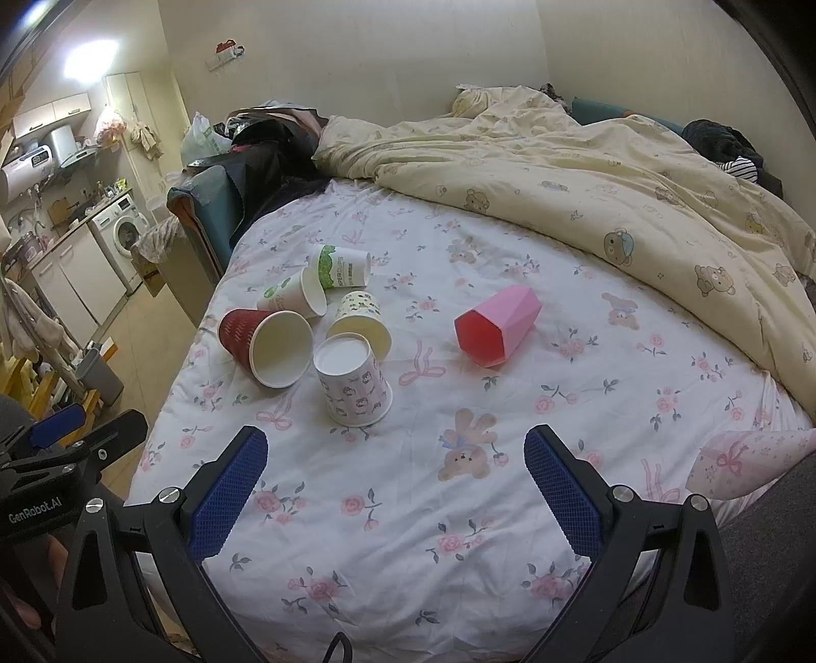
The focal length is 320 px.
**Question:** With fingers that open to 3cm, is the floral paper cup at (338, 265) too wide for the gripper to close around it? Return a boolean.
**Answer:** true

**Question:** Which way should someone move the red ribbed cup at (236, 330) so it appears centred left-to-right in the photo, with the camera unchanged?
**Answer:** right

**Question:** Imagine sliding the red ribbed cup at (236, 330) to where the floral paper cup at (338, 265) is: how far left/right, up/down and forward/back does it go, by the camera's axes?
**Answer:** right: 10.4cm; up: 9.4cm; forward: 10.2cm

